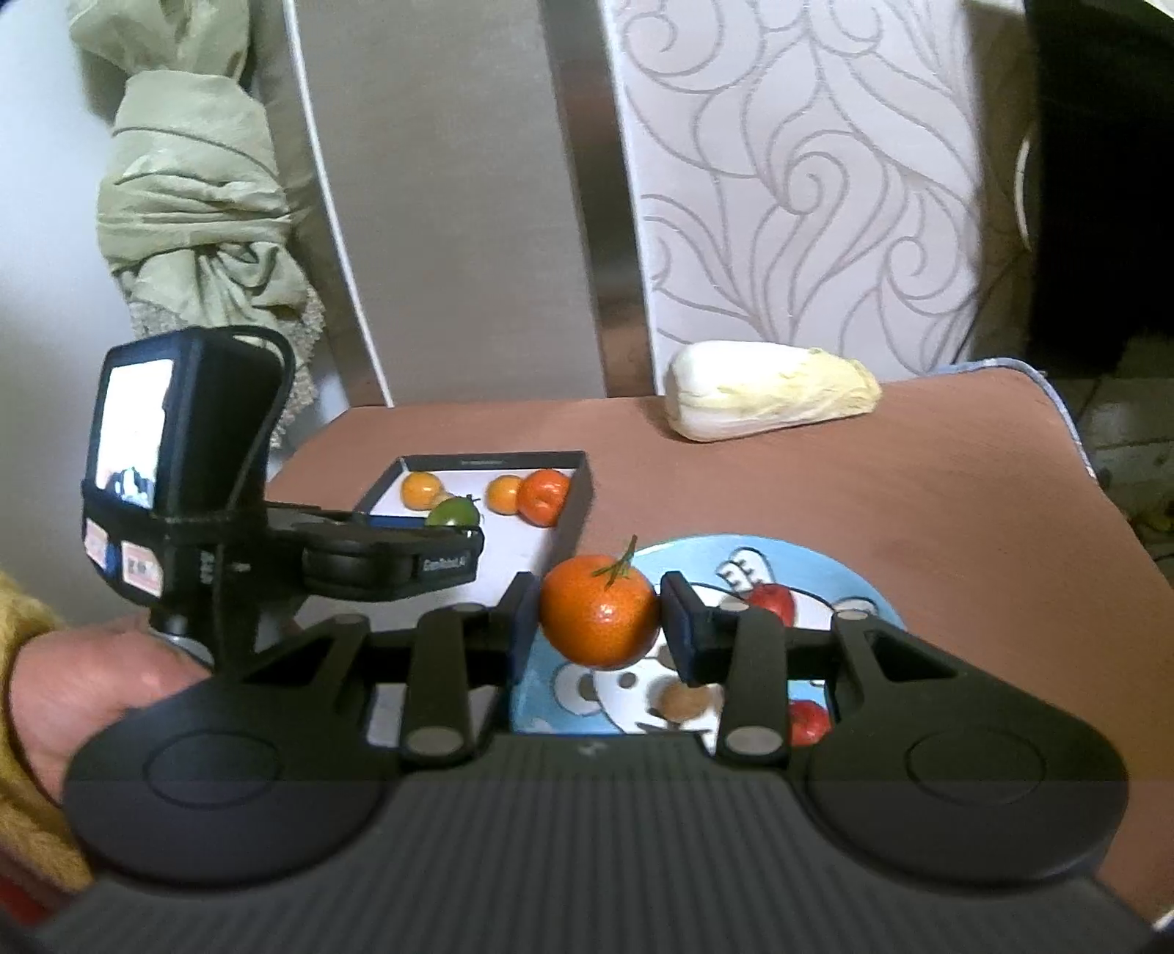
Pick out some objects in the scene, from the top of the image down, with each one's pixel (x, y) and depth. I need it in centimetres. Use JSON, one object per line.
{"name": "small orange fruit", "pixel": [419, 490], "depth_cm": 43.1}
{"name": "small orange fruit", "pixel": [502, 492], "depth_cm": 41.0}
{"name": "small orange fruit", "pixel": [541, 495], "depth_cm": 38.5}
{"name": "red tomato", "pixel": [778, 599], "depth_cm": 27.0}
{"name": "small orange fruit", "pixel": [597, 611], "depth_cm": 12.9}
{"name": "blue cartoon plate", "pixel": [555, 694], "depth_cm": 26.6}

